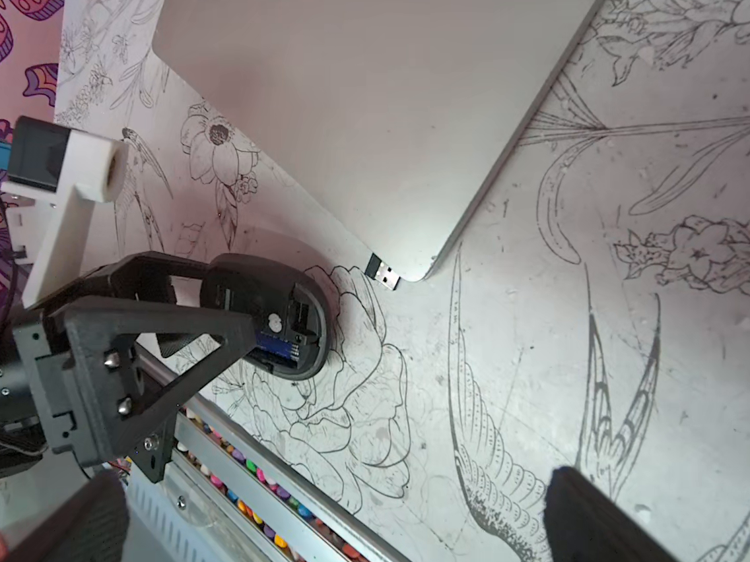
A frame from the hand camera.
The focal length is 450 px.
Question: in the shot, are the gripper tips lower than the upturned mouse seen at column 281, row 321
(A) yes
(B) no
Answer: (A) yes

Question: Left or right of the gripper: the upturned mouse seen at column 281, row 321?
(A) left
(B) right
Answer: (A) left

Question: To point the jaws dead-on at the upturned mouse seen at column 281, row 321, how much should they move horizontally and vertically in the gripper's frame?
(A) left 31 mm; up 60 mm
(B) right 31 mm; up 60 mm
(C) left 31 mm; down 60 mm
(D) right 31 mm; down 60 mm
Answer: (C) left 31 mm; down 60 mm

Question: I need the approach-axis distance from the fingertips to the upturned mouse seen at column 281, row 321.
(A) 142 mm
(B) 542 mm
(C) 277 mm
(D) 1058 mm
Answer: (A) 142 mm

